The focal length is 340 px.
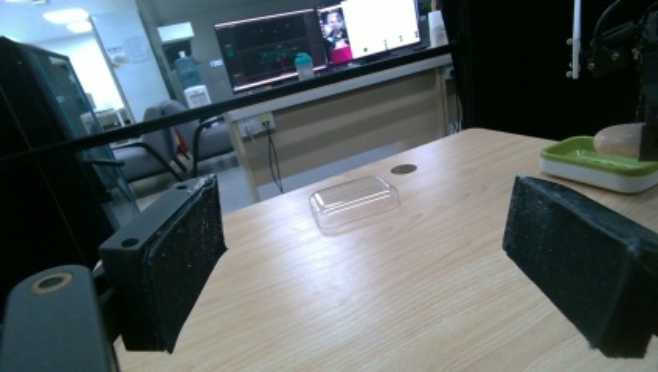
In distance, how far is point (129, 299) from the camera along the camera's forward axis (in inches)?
2.66

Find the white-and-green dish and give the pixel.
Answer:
(598, 163)

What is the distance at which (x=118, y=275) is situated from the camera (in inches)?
2.60

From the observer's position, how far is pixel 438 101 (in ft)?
5.622

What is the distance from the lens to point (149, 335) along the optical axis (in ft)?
0.229

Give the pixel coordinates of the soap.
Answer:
(618, 140)

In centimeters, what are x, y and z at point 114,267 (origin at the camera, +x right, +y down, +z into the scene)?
(-4.2, 1.6, 6.6)

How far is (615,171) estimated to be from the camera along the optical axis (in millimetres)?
404

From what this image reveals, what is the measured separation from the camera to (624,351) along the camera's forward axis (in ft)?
0.230

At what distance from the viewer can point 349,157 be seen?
1678 millimetres

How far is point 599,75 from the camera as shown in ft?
1.068
